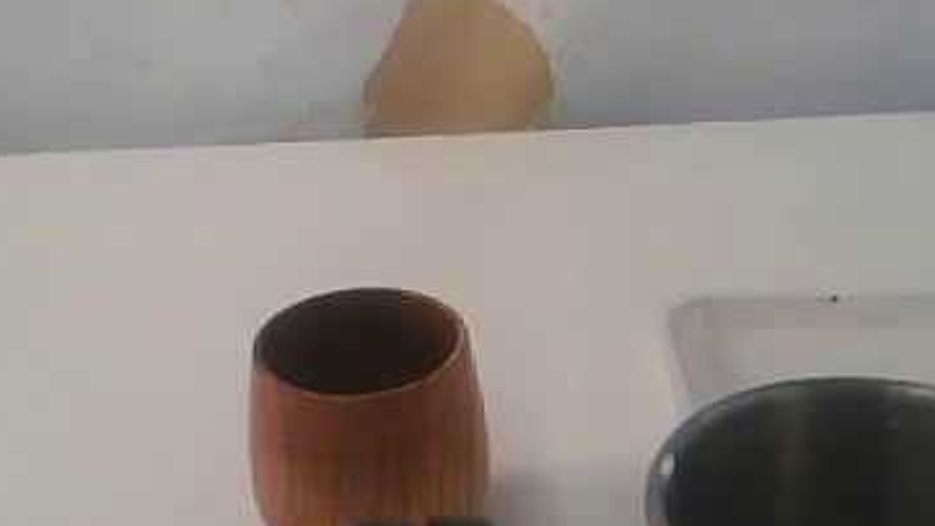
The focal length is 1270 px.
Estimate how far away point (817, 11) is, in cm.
70.0
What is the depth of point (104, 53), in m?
0.708
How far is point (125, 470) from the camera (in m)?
0.464
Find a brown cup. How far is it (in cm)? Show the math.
Pixel: (369, 431)
Edges: (251, 448), (479, 400)
Apparent size = √((479 - 251)² + (448 - 400)²) = 233 px
Actual size ≈ 6.9 cm
Depth = focal length · actual size / apparent size = 1270 · 6.9 / 233 = 37.6 cm
